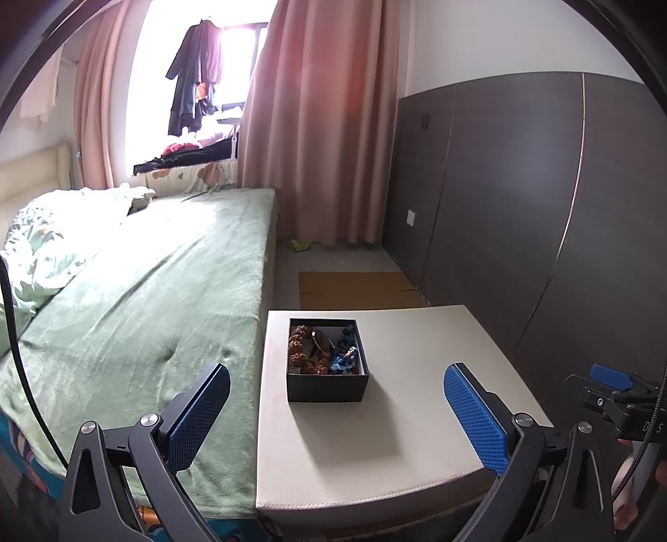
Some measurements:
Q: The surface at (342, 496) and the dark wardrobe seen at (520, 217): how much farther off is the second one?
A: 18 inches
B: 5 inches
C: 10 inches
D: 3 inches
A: A: 18 inches
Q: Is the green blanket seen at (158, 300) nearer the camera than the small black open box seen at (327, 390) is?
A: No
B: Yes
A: A: No
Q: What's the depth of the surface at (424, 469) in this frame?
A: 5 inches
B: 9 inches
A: B: 9 inches
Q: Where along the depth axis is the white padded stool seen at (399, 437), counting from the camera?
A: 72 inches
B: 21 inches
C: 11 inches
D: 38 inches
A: C: 11 inches
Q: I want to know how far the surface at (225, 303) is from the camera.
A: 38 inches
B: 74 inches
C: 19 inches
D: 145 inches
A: C: 19 inches
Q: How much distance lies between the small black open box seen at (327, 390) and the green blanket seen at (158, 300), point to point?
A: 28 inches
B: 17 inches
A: B: 17 inches
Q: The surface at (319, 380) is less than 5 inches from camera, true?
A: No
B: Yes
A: A: No
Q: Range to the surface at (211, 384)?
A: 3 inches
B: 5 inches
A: A: 3 inches
